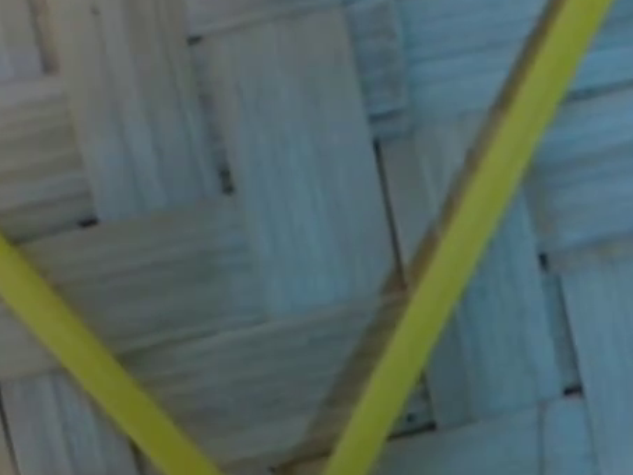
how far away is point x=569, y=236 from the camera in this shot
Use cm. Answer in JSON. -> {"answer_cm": 13.2}
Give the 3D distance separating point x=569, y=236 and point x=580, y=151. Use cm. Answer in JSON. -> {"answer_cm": 0.9}
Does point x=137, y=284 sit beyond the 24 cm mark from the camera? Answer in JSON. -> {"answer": false}
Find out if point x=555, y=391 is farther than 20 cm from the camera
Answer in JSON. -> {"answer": false}
